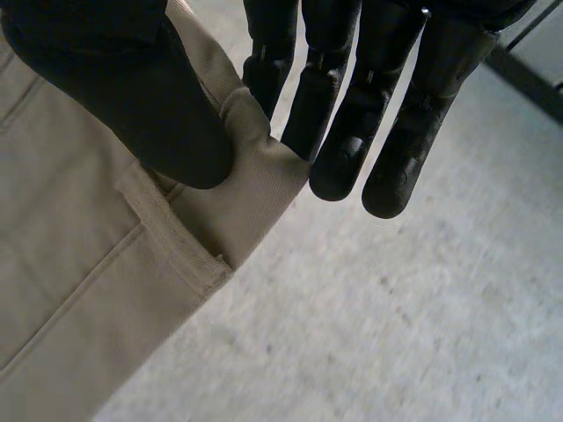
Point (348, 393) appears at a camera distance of 22 inches.
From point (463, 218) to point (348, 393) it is 19 inches.
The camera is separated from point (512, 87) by 44 inches.
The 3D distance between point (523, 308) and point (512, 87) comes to 29 inches.
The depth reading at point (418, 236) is 29 inches.
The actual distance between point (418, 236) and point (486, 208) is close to 9 inches.
